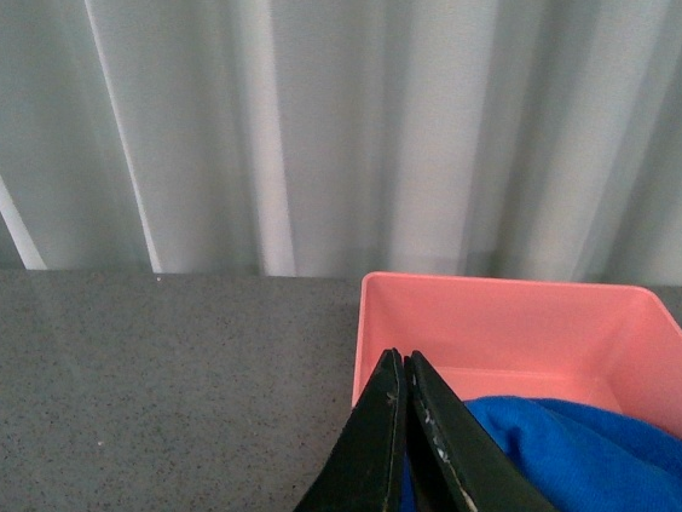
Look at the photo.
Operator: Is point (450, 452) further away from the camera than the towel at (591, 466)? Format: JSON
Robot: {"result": false}
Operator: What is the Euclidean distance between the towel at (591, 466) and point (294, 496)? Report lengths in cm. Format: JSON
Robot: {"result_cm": 20.7}
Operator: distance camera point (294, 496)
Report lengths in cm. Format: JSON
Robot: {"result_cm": 35.8}
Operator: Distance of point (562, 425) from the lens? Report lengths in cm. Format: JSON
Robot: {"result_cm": 30.7}
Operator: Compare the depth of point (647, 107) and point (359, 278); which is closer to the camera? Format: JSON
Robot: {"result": "point (647, 107)"}
